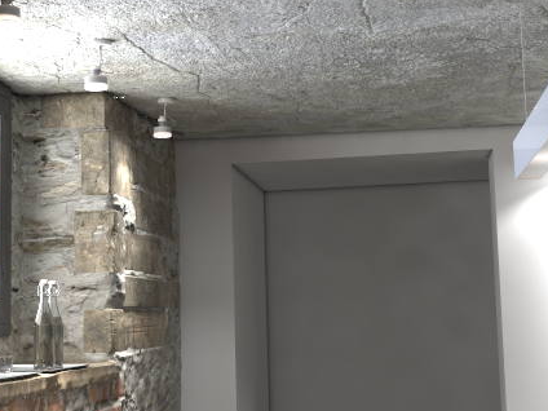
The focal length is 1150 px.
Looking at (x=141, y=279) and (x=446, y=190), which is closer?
(x=141, y=279)

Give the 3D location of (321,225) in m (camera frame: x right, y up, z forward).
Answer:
(0.29, -0.12, 7.15)

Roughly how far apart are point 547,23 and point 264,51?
0.93 meters

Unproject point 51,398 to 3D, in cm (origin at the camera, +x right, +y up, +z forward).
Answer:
(-71, -62, 363)

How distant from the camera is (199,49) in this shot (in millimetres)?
3903

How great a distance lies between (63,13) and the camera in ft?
11.1

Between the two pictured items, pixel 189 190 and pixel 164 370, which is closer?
pixel 164 370

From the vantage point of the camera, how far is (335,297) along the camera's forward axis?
7.10 m

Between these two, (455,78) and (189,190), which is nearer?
(455,78)

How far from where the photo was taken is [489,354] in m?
6.97

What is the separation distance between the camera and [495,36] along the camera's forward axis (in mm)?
3872

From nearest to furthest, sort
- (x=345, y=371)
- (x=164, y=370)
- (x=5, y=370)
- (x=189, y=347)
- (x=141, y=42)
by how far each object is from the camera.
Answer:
1. (x=5, y=370)
2. (x=141, y=42)
3. (x=164, y=370)
4. (x=189, y=347)
5. (x=345, y=371)

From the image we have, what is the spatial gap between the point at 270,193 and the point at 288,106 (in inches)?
86.2

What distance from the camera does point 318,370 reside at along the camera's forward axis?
23.2 ft

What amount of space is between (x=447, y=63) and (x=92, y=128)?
4.60 feet

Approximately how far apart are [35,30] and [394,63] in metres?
1.37

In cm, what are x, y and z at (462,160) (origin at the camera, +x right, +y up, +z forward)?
(98, 24, 613)

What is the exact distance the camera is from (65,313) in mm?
4487

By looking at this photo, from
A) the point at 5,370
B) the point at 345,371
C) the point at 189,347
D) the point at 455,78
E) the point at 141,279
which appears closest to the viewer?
the point at 5,370

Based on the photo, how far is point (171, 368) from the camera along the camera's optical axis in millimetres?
5531

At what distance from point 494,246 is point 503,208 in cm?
29

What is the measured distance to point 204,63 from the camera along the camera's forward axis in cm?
413

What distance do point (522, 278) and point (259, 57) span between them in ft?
7.20
